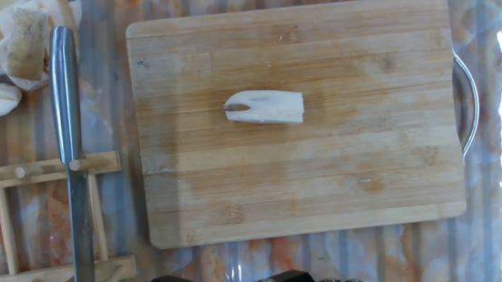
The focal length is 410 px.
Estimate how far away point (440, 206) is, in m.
0.434
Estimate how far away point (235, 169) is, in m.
0.426
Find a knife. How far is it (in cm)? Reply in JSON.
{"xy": [62, 45], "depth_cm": 34.3}
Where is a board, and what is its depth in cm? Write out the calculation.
Location: (357, 168)
Endpoints: (139, 136), (453, 104)
Span in the image = sqrt((453 - 139)**2 + (136 - 104)**2) = 316 px
Real span ~ 32.7 cm
Distance from the camera = focal length * real span / span in the image = 410 * 32.7 / 316 = 42.4 cm
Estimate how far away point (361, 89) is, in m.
0.428
